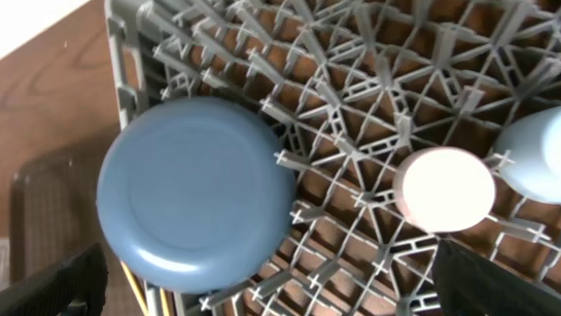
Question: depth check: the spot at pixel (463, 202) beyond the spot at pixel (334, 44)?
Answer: Nope

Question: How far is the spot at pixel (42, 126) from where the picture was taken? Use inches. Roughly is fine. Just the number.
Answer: 22

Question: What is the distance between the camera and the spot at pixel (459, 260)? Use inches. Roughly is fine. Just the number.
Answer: 3

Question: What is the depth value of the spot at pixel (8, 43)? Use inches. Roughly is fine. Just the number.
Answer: 23

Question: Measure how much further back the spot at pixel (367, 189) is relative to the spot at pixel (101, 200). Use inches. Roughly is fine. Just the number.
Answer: 2

